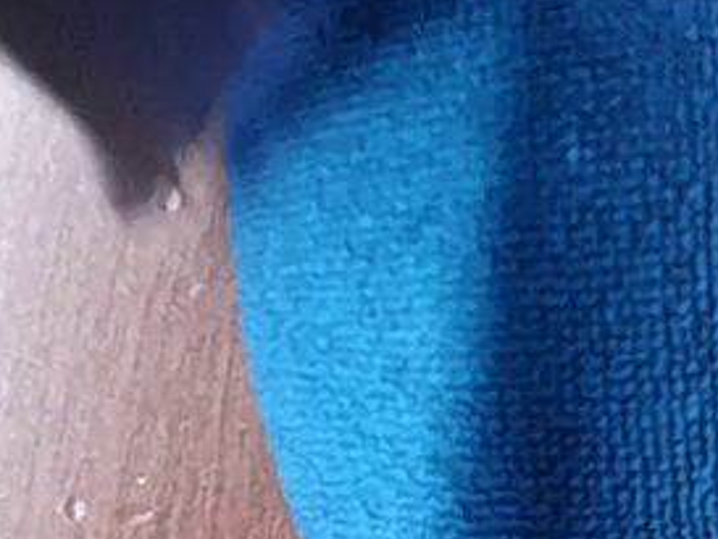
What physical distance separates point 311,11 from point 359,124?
0.011 metres

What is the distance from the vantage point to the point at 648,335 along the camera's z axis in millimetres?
62

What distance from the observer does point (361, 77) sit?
69 mm

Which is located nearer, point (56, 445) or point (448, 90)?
point (448, 90)

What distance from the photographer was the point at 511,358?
6.4cm

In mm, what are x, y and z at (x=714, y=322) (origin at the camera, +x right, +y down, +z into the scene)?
(26, 4, 62)

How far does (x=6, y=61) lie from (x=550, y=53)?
0.250 feet

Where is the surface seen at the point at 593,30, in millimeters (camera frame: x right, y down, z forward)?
(17, -18, 63)

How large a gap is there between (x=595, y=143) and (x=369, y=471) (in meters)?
0.031

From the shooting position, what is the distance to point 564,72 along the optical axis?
0.205 feet

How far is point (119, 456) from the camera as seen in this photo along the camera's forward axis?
0.370 ft

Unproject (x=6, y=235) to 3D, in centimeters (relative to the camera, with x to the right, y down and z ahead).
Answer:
(-4.5, -0.3, 10.9)

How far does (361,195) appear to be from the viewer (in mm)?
69

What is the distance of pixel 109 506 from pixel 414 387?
0.207 feet

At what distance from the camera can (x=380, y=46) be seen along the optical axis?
6.8 centimetres

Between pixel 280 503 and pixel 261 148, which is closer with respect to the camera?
pixel 261 148

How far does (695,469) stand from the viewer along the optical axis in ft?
0.206

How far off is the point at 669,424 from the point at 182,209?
6.9 centimetres

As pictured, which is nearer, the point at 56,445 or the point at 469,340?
the point at 469,340

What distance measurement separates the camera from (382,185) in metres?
0.068

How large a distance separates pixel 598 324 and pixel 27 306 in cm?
7.6
